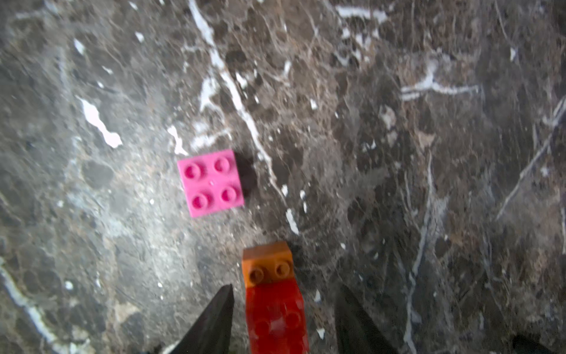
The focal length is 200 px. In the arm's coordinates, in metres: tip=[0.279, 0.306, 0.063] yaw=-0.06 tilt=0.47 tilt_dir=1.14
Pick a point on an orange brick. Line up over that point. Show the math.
Orange brick: at (266, 260)
Going straight down, the gripper lands at: (273, 269)
Offset right in the image ≈ -0.004 m
Offset up in the image ≈ 0.006 m
Image right, in the arm's axes = (cos(yaw), sin(yaw)) = (cos(-0.06), sin(-0.06)) = (0.998, -0.060)
Image up, in the arm's axes = (-sin(yaw), cos(yaw)) = (0.060, 0.998)
Move = offset right × image right + offset up × image up = -0.004 × (0.998, -0.060) + 0.006 × (0.060, 0.998) = (-0.004, 0.006) m
New position = tip + move = (0.279, 0.306) + (-0.004, 0.006) = (0.275, 0.312) m
Distance to move = √((-0.004)² + 0.006²) = 0.007 m
Lined up already (within 0.02 m)? 0.007 < 0.02, so yes
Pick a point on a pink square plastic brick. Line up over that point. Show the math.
Pink square plastic brick: at (209, 172)
Going straight down, the gripper lands at: (273, 269)
Offset right in the image ≈ -0.037 m
Offset up in the image ≈ 0.055 m
Image right, in the arm's axes = (cos(yaw), sin(yaw)) = (cos(-0.06), sin(-0.06)) = (0.998, -0.060)
Image up, in the arm's axes = (-sin(yaw), cos(yaw)) = (0.060, 0.998)
Move = offset right × image right + offset up × image up = -0.037 × (0.998, -0.060) + 0.055 × (0.060, 0.998) = (-0.034, 0.057) m
New position = tip + move = (0.279, 0.306) + (-0.034, 0.057) = (0.245, 0.363) m
Distance to move = √((-0.034)² + 0.057²) = 0.066 m
Lined up already (within 0.02 m)? 0.066 ≥ 0.02, so no
